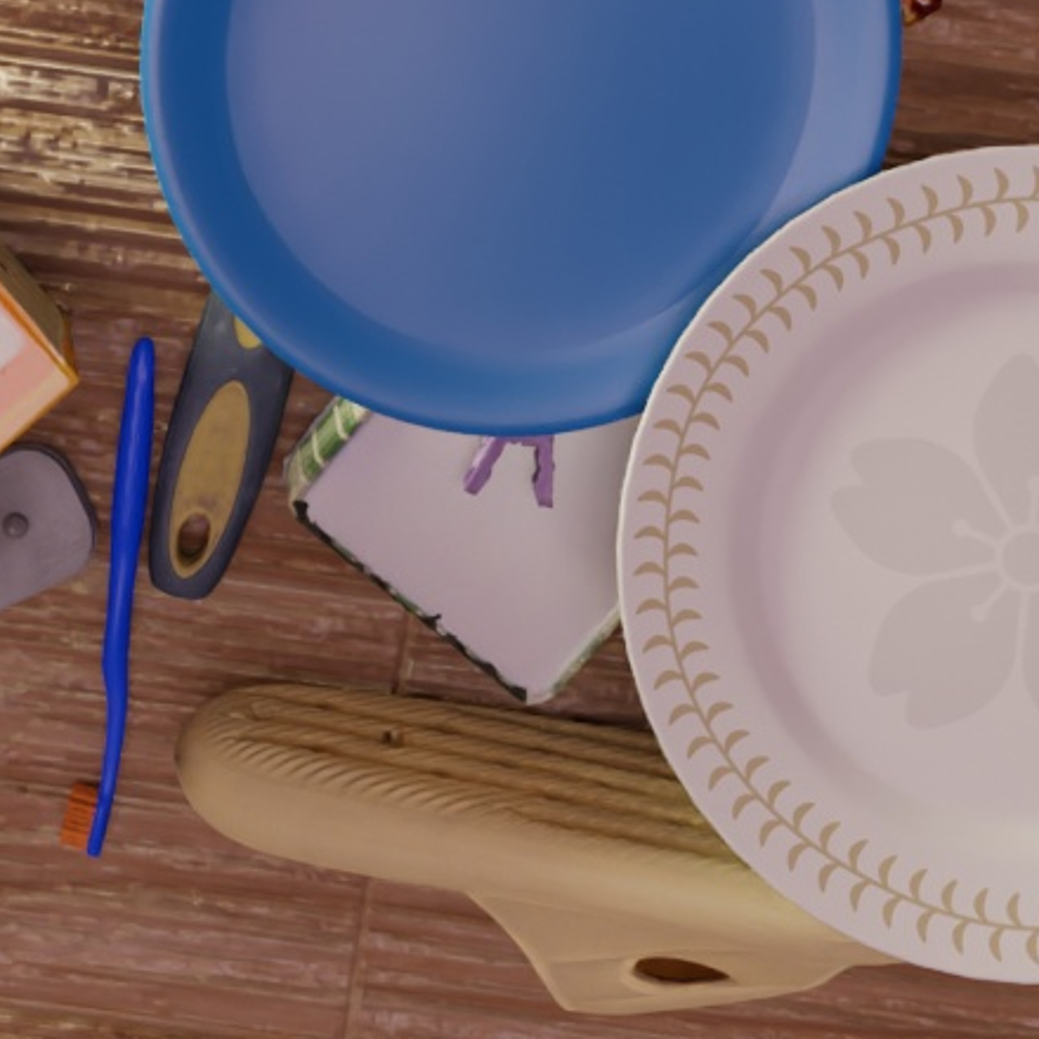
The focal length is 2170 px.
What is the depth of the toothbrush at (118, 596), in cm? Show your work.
Edge pixels: (154, 344), (85, 854)
Physical size across the line of sight ≈ 17.3 cm
Apparent size = √((154 − 85)² + (854 − 344)²) = 515 px
Distance from the camera = focal length × physical size / apparent size = 2170 × 17.3 / 515 = 72.9 cm
